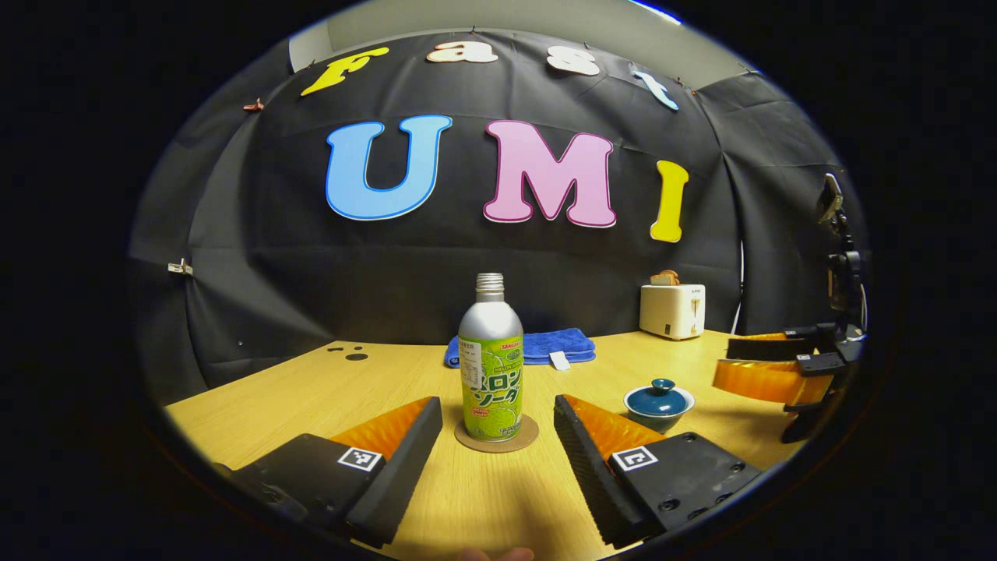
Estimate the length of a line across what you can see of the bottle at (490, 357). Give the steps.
Actual size ≈ 5.5 cm
Edge pixels: (459, 357), (523, 357)
Size in the image = 523 − 459 = 64 px
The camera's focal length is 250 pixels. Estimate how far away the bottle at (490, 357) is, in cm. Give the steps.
Distance = focal length × actual size / size in the image = 250 × 5.5 / 64 = 21.5 cm
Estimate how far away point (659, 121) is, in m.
0.531
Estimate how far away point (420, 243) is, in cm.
47.9
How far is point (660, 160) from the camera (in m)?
0.542
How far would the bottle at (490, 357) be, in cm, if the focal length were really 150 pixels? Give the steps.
Distance = focal length × actual size / size in the image = 150 × 5.5 / 64 = 12.9 cm
